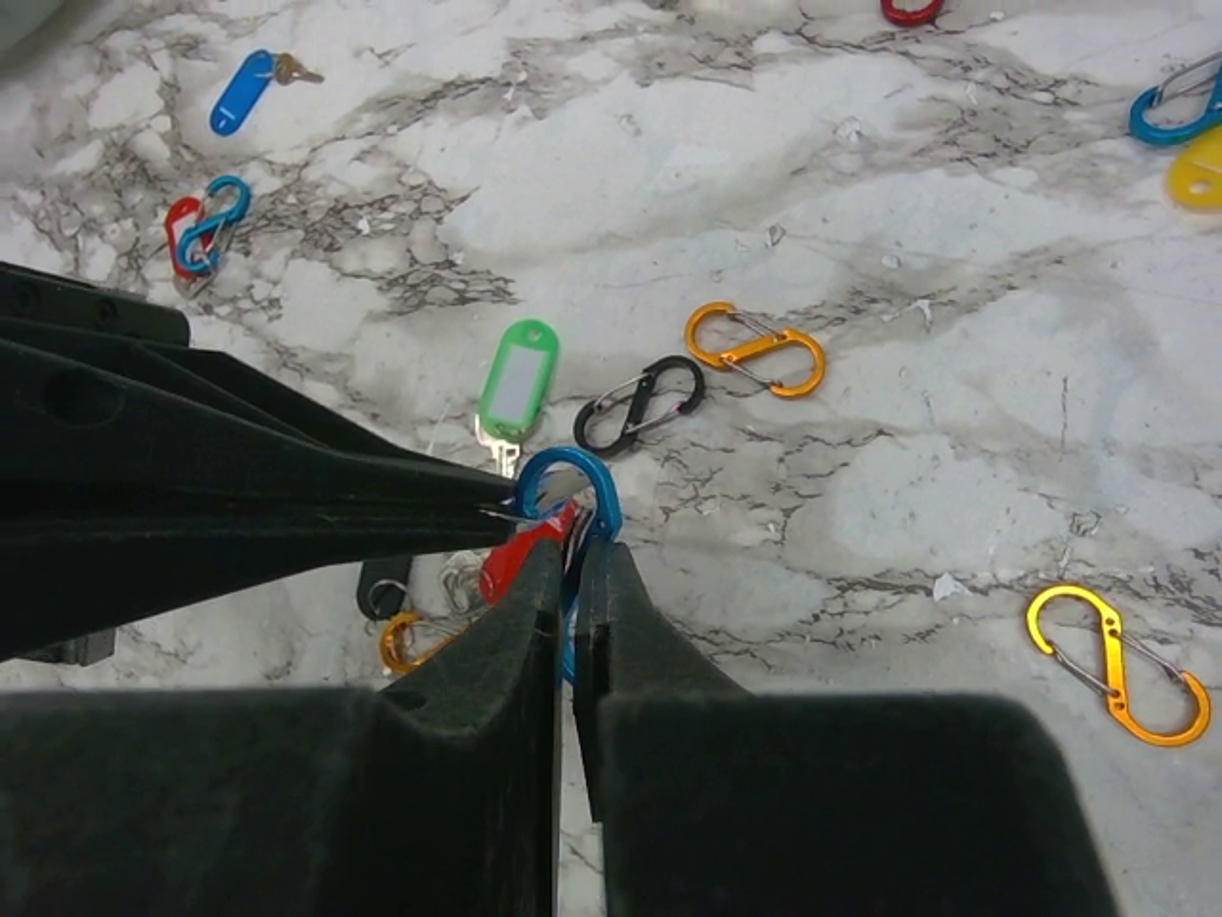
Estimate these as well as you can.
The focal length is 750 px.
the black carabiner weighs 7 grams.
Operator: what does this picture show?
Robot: a dark gripper holding a blue carabiner and something red above a marble-patterned surface scattered with key tags and carabiners.
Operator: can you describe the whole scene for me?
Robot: colourful s-shaped carabiners and key tags are spread over a white and grey marble-patterned surface. dark gripper jaws come in from the left and bottom, with a blue carabiner and something red between them. some of the tags have keys attached.
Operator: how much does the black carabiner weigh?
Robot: it weighs 7 grams.
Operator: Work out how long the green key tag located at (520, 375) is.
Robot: 56 millimetres
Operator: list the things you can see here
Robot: there are s-shaped carabiners, key tags, a few keys and black gripper jaws on or over a marble-patterned surface.
